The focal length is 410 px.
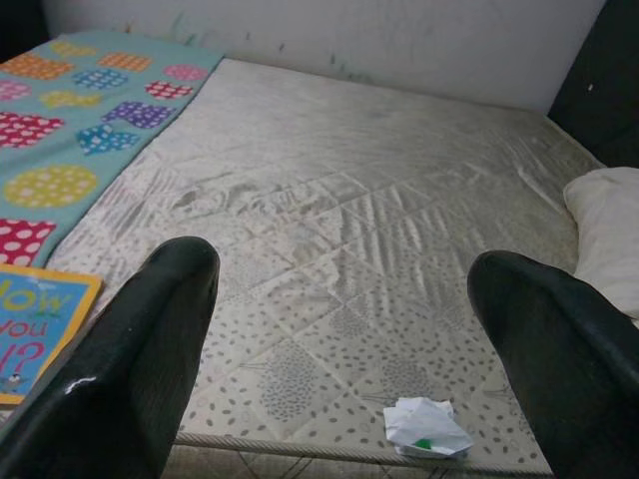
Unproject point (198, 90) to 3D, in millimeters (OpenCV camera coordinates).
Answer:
(-365, -438, 1186)

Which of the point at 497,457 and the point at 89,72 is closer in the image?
the point at 497,457

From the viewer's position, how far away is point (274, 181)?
2.815ft

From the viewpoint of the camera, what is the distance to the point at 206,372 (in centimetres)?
48.2

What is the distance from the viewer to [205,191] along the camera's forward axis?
78.9cm

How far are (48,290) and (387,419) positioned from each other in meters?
0.46

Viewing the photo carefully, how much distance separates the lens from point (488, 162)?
1157mm

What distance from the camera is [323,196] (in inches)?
33.19

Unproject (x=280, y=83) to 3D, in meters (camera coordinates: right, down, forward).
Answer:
(-0.145, -0.531, 1.375)

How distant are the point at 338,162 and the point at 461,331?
52.8 centimetres

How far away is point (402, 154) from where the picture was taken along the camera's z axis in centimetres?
108.9

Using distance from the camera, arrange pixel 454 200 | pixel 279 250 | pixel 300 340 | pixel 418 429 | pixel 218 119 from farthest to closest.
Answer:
1. pixel 218 119
2. pixel 454 200
3. pixel 279 250
4. pixel 300 340
5. pixel 418 429

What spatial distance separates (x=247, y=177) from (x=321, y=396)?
1.693 feet

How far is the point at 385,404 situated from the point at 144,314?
47.3 cm

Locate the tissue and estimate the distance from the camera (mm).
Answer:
[428, 426], 434 mm

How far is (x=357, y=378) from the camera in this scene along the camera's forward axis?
50.9 centimetres

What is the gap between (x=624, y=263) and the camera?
0.62 m

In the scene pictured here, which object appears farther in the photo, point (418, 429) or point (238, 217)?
point (238, 217)
